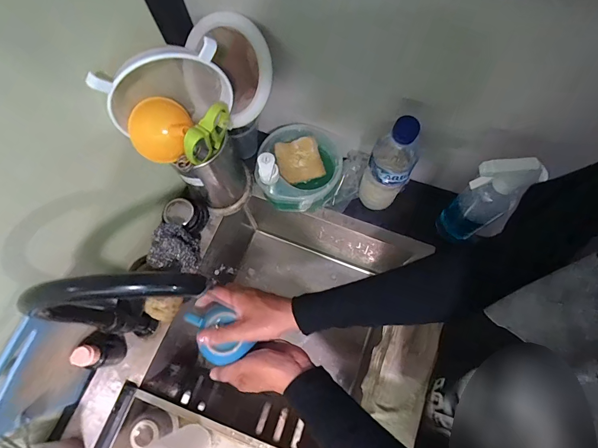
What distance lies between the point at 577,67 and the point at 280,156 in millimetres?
402

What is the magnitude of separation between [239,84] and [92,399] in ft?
1.727

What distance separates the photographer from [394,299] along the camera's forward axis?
44.2 centimetres

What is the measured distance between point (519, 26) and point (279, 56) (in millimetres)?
300

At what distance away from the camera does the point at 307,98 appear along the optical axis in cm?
55.6

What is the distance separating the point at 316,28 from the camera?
0.427m

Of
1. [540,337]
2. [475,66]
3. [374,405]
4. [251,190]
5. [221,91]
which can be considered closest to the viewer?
[540,337]

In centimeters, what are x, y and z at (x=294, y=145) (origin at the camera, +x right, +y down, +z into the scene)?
(-0.9, -13.9, 61.0)

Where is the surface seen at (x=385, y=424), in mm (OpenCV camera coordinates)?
(129, 300, 516)

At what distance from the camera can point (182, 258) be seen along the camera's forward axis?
0.550 m

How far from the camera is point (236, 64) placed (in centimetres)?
48.5

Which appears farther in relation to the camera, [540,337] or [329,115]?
[329,115]

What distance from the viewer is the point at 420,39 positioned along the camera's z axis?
0.375m

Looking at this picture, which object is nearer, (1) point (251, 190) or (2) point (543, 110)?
(2) point (543, 110)

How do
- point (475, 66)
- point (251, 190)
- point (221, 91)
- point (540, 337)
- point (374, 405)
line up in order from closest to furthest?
1. point (540, 337)
2. point (475, 66)
3. point (221, 91)
4. point (374, 405)
5. point (251, 190)

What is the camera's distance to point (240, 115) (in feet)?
1.515

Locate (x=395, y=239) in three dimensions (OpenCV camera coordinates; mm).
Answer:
(171, 28, 607)

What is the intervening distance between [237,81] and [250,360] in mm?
386

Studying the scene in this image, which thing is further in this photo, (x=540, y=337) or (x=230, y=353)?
(x=230, y=353)

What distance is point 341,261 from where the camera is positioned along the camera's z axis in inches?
31.07

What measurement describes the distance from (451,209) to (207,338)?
425mm

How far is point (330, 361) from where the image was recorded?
741 mm

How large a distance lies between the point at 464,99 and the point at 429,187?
229 millimetres
